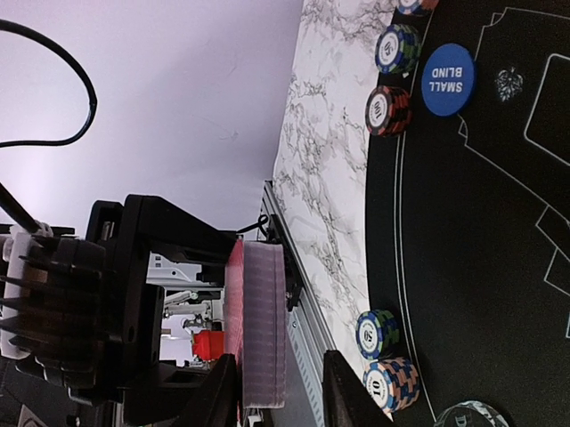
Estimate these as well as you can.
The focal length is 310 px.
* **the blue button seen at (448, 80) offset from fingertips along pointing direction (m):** 0.116
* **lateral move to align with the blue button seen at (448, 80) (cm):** right: 10.5
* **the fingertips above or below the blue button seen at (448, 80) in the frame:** below
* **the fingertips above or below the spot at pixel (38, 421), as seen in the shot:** above
